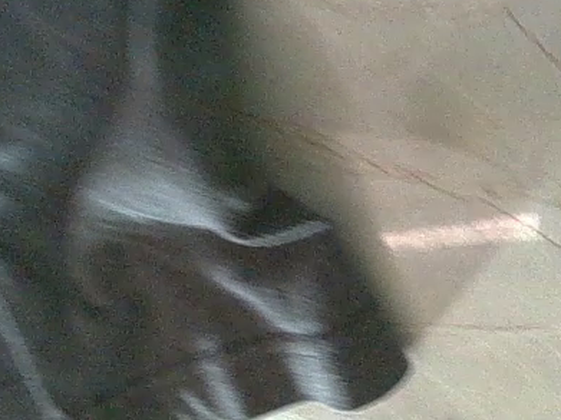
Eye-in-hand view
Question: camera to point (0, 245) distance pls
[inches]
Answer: Approximately 7.3 in

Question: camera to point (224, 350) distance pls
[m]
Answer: Approximately 0.165 m

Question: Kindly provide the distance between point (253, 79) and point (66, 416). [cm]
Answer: Approximately 13.0 cm

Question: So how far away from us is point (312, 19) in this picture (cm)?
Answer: Approximately 12.0 cm

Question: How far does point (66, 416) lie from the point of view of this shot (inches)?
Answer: Approximately 7.4 in

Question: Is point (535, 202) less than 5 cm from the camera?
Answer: No

